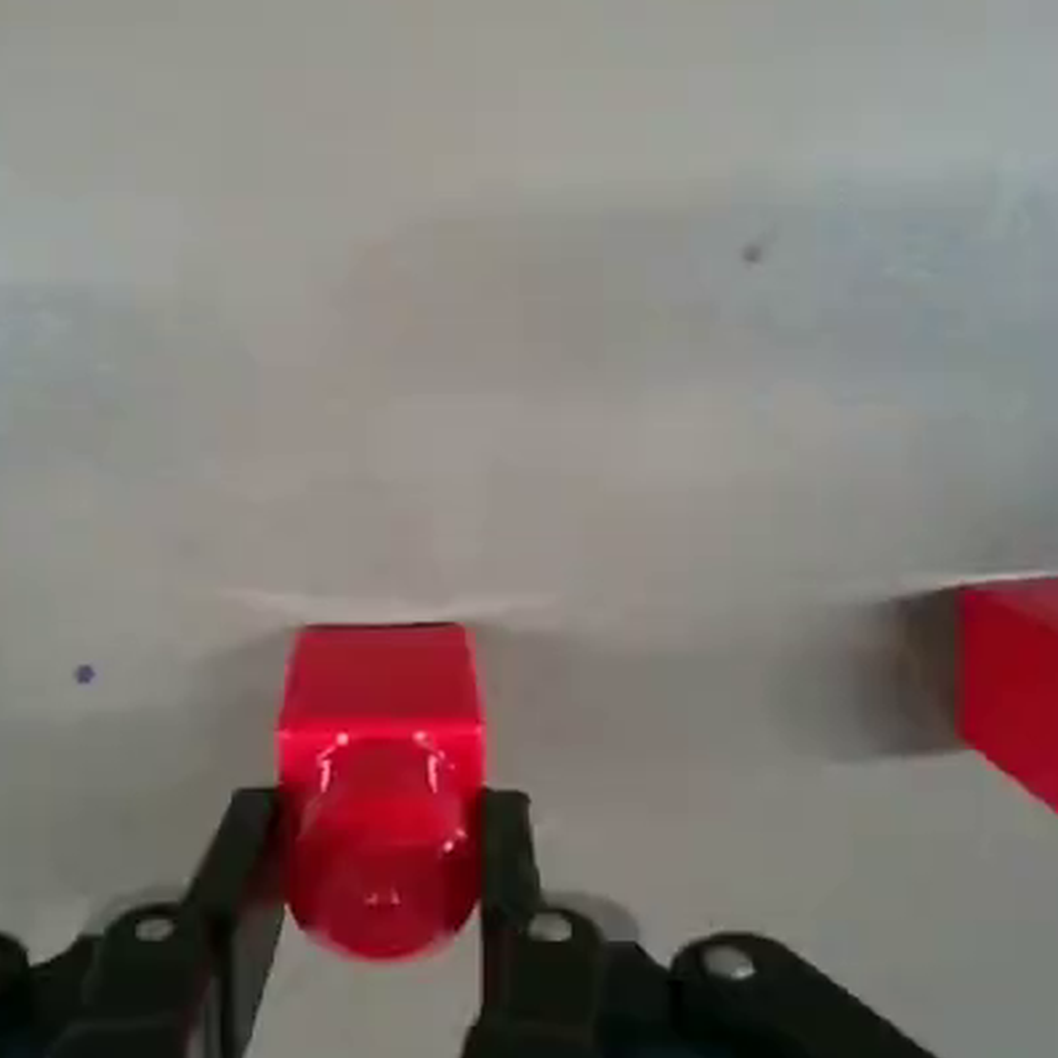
The small red plastic block is roughly 28 millimetres across.
